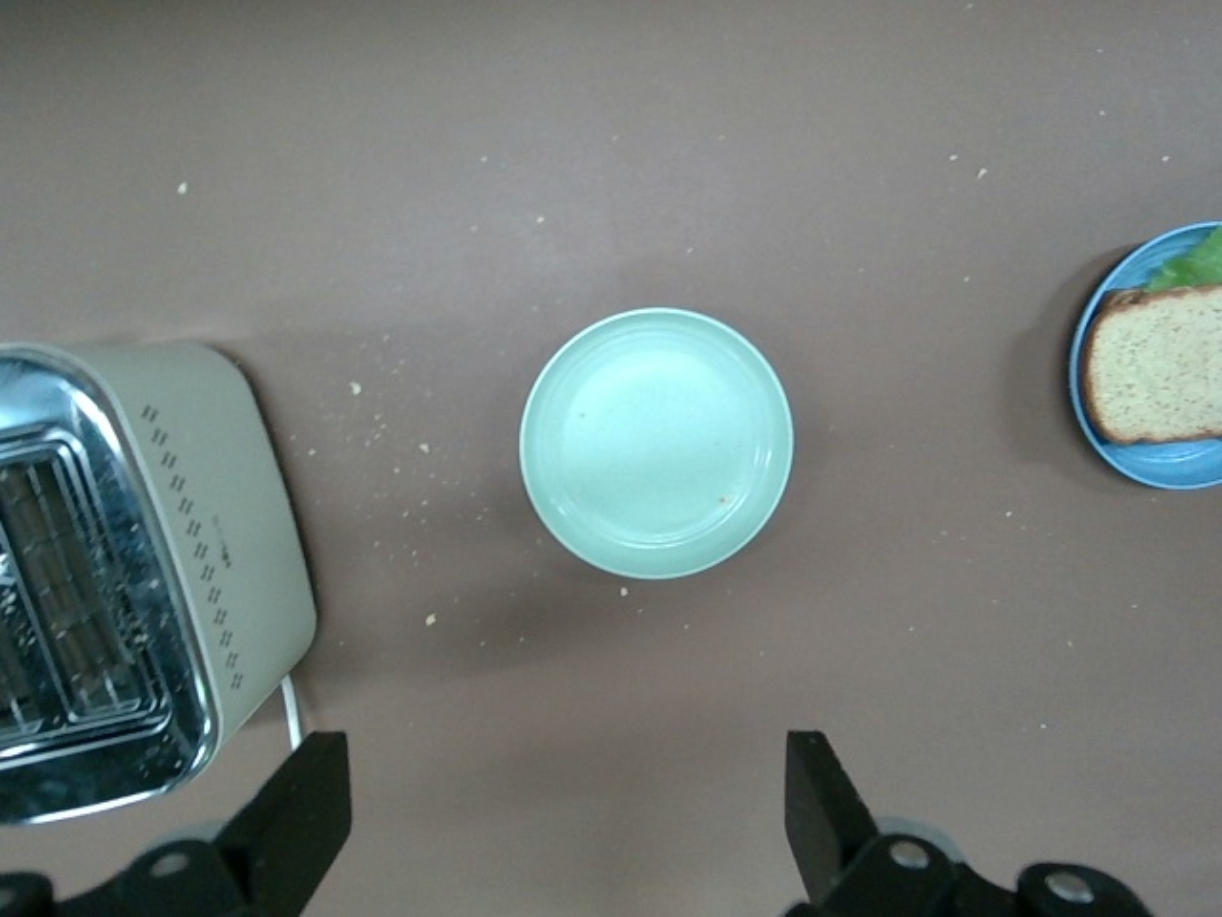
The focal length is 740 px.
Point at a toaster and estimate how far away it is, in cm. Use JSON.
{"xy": [115, 574], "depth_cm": 37.3}
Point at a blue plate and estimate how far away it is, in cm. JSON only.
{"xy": [1150, 461], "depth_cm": 57.3}
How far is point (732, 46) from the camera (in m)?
0.515
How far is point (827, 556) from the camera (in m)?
0.585
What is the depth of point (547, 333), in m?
0.543
